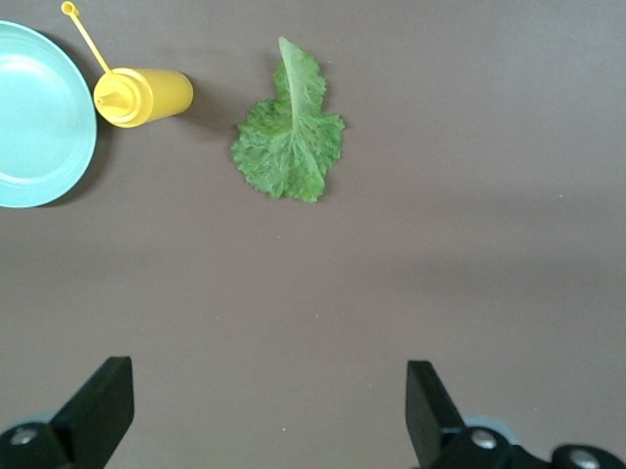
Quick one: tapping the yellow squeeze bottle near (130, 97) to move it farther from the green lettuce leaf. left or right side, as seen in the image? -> right
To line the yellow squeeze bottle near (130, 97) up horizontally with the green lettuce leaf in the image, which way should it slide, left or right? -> right
